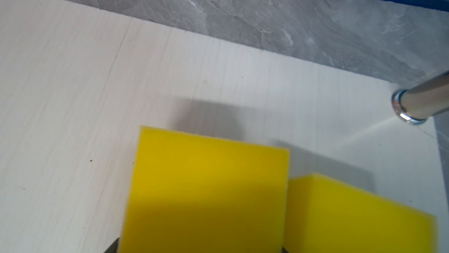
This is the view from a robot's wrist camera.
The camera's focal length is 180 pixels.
If you tore the picture into two strips with a vertical tear separating the orange-topped rectangular foam sponge at (199, 249) from the yellow sponge at (360, 240), which strip would the yellow sponge at (360, 240) be on, the right or left strip?
A) left
B) right
Answer: B
In an unmirrored copy of the camera image, which side of the yellow sponge at (360, 240) would the orange-topped rectangular foam sponge at (199, 249) appear on: right or left?
A) left
B) right
Answer: A
